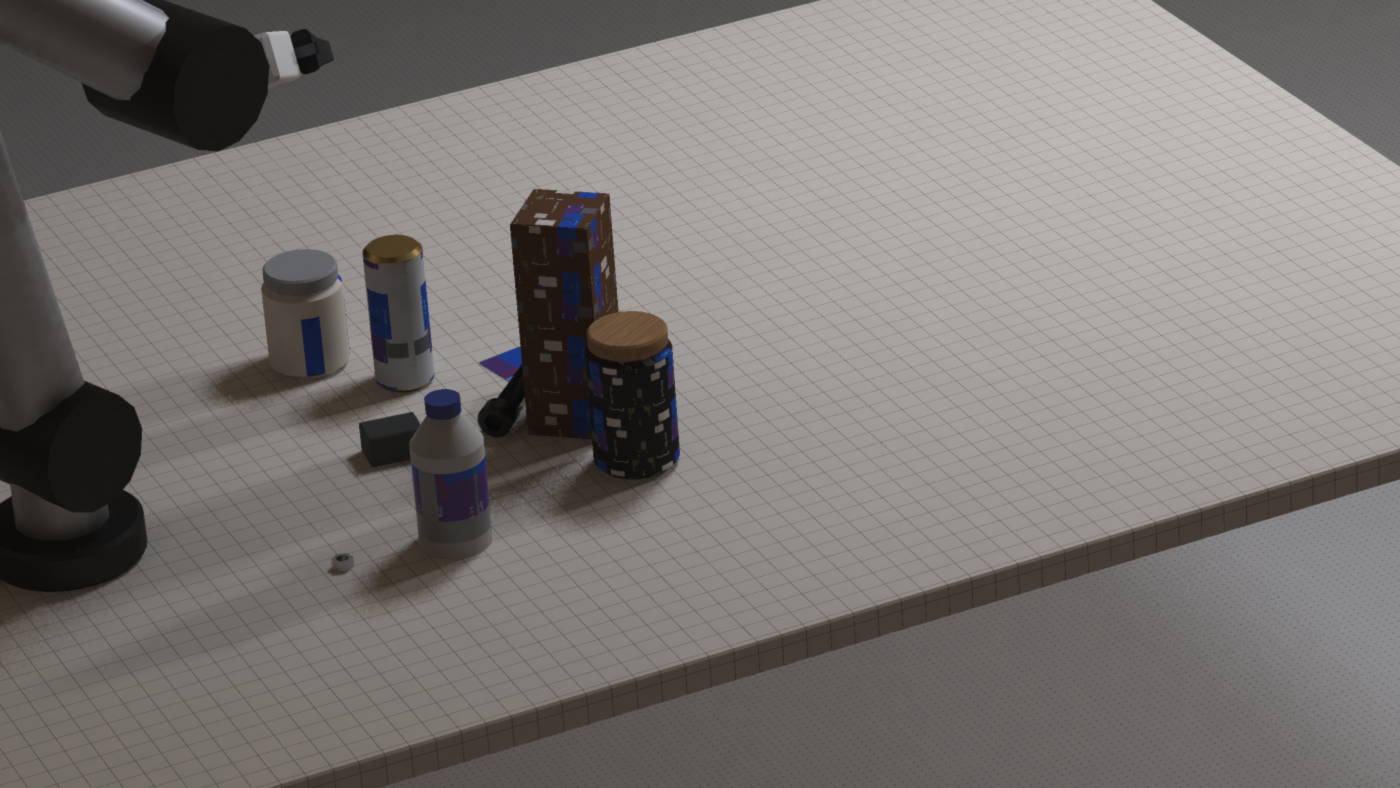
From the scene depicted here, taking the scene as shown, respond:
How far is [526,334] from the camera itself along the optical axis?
4.410 meters

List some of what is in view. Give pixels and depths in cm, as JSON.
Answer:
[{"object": "block", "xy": [388, 438], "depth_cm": 441.5}, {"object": "can", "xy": [398, 313], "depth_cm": 450.2}]

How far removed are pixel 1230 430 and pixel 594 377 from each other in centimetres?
54.8

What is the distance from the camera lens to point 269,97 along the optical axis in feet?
23.525

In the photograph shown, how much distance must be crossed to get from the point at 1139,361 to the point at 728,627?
0.558 m

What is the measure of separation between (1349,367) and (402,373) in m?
0.833

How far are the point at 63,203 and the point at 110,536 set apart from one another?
73.8cm

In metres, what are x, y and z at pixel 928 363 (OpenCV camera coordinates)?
(0.202, -0.027, 4.531)

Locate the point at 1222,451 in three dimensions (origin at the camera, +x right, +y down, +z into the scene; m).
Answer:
(0.445, 0.049, 4.355)

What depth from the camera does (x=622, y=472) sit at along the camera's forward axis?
436.8 centimetres

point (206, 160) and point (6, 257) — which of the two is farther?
point (206, 160)

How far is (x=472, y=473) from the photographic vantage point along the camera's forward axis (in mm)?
4244

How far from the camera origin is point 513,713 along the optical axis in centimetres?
404.9

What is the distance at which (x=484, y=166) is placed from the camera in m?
4.949

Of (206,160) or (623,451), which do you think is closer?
(623,451)

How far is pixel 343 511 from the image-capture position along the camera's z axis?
171.55 inches

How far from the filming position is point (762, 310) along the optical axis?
464.2cm

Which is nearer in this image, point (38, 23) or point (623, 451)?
point (38, 23)
